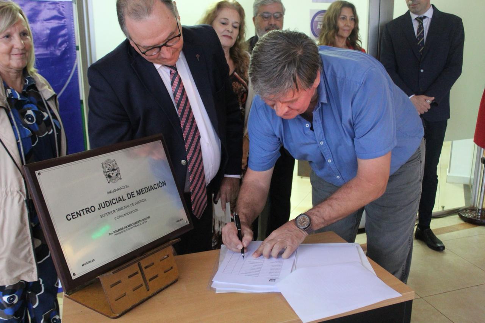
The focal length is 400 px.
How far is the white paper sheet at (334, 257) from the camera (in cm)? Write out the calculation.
Edges: (294, 263), (372, 267)
Physical size: about 25.5 cm
Size in the image = sqrt((372 - 294)^2 + (267 - 263)^2) = 78 px
Distance = focal length * physical size / size in the image = 400 * 25.5 / 78 = 130.8 cm
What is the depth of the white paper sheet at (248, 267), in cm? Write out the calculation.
Edges: (218, 266), (293, 266)
Physical size: about 22.9 cm
Size in the image = 293 - 218 = 75 px
Distance = focal length * physical size / size in the image = 400 * 22.9 / 75 = 122.1 cm
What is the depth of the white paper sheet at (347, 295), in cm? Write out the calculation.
Edges: (279, 285), (400, 296)
Physical size: about 33.8 cm
Size in the image = sqrt((400 - 279)^2 + (296 - 285)^2) = 121 px
Distance = focal length * physical size / size in the image = 400 * 33.8 / 121 = 111.7 cm
